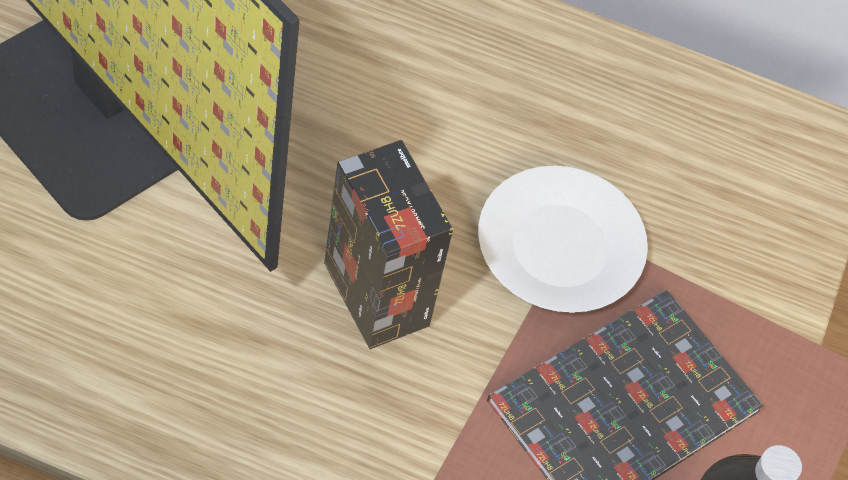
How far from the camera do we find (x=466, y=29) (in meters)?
1.892

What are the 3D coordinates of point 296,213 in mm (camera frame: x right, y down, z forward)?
(-122, -25, 1753)

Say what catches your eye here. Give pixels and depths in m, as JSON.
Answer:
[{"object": "plate", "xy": [562, 239], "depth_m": 1.766}, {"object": "book", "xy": [626, 398], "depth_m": 1.673}]

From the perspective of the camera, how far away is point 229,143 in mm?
1531

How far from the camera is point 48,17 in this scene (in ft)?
5.632

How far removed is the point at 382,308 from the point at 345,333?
81 millimetres

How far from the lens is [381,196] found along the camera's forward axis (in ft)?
5.134

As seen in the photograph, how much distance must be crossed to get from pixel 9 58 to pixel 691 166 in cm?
68.4

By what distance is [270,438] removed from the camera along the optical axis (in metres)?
1.627

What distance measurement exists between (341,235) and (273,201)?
0.432ft

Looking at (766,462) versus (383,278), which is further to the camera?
(383,278)

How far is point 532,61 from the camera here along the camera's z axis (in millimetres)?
1880

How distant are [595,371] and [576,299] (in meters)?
0.077

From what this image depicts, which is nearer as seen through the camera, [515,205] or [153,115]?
[153,115]

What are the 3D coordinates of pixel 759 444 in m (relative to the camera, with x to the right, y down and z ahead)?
(0.308, 0.188, 1.679)

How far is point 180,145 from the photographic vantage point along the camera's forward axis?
5.328ft

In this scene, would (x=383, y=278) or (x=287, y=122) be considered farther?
(x=383, y=278)

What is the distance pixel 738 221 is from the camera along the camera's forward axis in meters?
1.806
